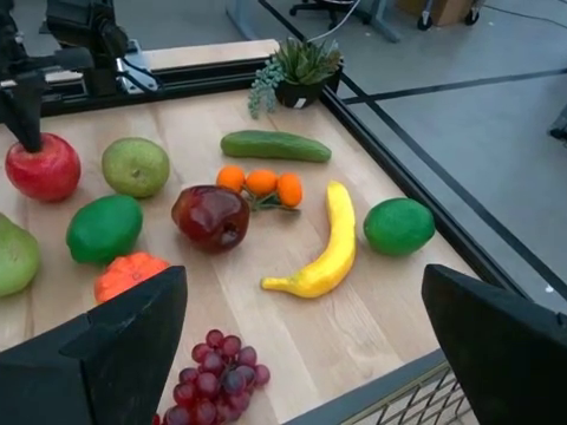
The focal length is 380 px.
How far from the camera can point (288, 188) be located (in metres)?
0.48

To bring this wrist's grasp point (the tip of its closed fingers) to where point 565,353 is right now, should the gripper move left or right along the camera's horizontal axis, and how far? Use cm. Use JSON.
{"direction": "right", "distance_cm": 3.9}

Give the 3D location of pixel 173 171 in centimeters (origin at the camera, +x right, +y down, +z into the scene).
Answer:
(-15.6, -5.7, 52.9)

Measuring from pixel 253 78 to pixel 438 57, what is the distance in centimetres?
273.0

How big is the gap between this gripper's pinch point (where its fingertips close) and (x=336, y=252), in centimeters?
32.7

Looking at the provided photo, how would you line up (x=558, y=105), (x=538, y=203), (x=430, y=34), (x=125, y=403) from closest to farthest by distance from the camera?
(x=125, y=403) → (x=538, y=203) → (x=558, y=105) → (x=430, y=34)

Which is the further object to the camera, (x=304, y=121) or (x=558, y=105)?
(x=558, y=105)

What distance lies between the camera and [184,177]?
0.52 metres

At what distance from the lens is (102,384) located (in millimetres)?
62

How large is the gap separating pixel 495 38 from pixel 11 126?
12.824 ft

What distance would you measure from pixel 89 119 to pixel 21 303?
0.32 meters

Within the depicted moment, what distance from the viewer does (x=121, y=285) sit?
34.0 centimetres

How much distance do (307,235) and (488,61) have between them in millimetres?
3192

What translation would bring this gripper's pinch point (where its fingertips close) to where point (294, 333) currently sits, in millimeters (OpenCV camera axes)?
(5, 106, 283)

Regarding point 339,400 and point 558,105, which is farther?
point 558,105

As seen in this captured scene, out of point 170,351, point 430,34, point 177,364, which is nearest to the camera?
point 170,351

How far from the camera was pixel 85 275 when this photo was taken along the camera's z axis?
402 mm

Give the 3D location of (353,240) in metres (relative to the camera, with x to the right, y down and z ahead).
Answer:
(0.081, 0.032, 0.448)

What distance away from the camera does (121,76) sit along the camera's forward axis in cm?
61.1

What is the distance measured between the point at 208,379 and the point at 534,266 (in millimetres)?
1751

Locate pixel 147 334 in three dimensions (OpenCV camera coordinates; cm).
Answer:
(-2.8, 2.5, 7.8)

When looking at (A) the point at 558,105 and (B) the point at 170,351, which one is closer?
(B) the point at 170,351

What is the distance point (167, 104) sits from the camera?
63.7 cm

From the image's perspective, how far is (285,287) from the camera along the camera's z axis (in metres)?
0.41

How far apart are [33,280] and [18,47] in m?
0.24

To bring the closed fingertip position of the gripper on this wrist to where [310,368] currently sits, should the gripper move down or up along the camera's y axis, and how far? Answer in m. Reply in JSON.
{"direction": "down", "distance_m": 0.133}

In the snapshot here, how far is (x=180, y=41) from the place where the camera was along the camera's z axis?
2517 mm
